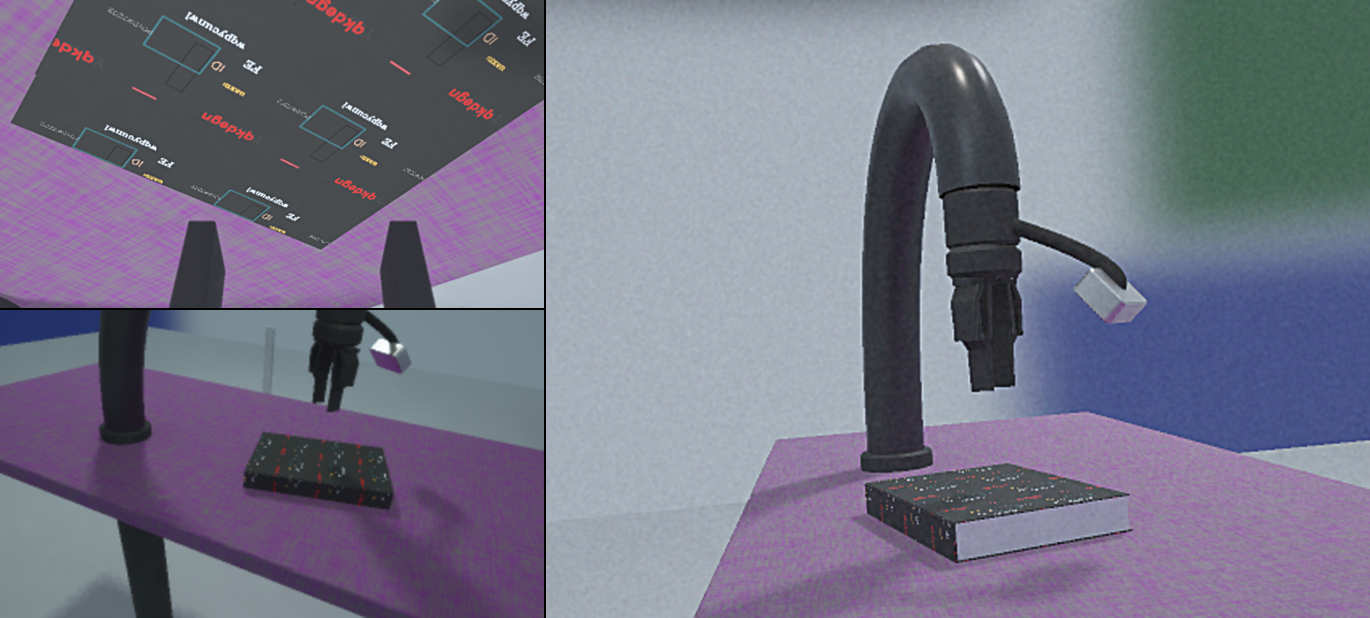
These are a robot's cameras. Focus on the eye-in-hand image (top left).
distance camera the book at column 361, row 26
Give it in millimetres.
173 mm
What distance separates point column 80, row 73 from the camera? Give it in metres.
0.194 m
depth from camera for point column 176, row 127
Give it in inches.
8.3 in
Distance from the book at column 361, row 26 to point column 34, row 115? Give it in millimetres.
123 mm
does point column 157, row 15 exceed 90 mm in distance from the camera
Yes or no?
yes
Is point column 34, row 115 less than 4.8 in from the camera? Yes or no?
no
